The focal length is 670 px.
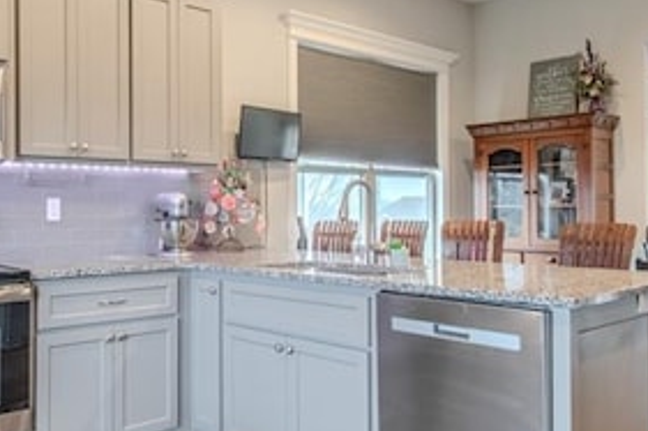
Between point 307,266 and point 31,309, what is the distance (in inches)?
46.8

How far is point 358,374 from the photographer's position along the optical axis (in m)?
2.50

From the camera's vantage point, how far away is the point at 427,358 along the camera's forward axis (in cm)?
227

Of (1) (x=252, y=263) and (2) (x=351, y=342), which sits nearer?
(2) (x=351, y=342)

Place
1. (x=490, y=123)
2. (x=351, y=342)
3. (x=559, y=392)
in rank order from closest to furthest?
(x=559, y=392) < (x=351, y=342) < (x=490, y=123)

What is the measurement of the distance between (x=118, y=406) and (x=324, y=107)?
8.52 feet

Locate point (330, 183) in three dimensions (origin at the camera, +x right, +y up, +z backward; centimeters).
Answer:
(3, 24, -493)

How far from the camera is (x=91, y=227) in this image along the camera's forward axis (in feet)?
11.4

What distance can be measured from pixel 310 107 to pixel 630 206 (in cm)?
248

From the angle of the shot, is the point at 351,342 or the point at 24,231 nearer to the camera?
the point at 351,342

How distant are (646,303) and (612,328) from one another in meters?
0.29

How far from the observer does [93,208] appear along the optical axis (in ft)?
11.4

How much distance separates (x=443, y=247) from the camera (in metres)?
4.24

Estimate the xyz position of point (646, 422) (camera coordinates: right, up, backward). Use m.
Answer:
(1.08, -0.70, -2.42)

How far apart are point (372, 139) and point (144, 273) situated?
2570 mm

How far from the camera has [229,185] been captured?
12.6 ft

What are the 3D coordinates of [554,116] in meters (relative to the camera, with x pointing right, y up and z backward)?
(1.71, 0.75, -5.28)

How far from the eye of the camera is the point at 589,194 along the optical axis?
5040 millimetres

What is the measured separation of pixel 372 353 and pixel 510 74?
13.3 feet

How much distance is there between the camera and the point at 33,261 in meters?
3.21

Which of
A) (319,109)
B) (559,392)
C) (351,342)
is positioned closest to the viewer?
(559,392)

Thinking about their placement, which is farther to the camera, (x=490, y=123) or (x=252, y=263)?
(x=490, y=123)

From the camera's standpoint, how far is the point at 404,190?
18.2 ft
